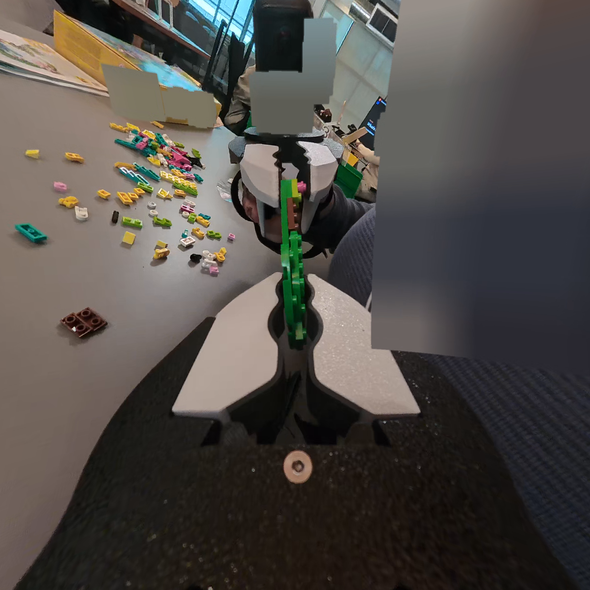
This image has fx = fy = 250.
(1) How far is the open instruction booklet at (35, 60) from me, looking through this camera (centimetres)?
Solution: 36.4 cm.
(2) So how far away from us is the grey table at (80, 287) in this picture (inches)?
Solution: 6.7 in.
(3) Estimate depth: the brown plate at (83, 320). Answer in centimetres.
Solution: 15.3 cm.
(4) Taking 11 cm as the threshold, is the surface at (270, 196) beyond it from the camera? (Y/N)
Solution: Y.
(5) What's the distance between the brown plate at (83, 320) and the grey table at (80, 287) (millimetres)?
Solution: 31 mm.
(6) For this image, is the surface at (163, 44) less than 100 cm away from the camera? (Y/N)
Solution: N.
